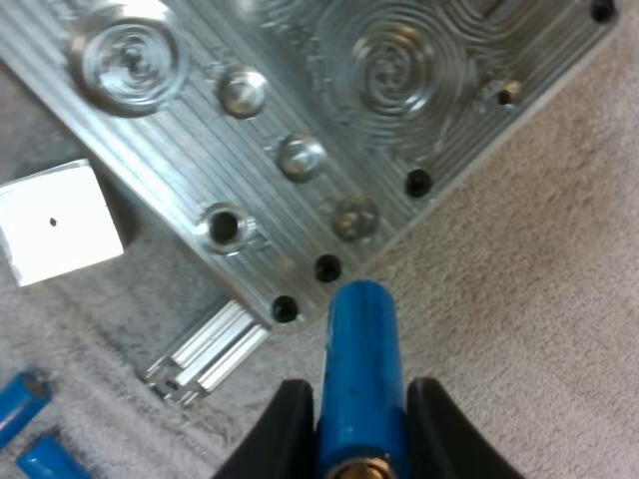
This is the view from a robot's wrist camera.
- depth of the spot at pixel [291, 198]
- around 221 millimeters
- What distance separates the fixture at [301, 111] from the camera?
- around 218 millimeters
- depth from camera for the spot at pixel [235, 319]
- around 261 millimeters
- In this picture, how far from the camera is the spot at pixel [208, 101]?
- around 212 millimeters
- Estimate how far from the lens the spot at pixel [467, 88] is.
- around 227 millimeters
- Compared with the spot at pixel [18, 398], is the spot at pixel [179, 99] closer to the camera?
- yes
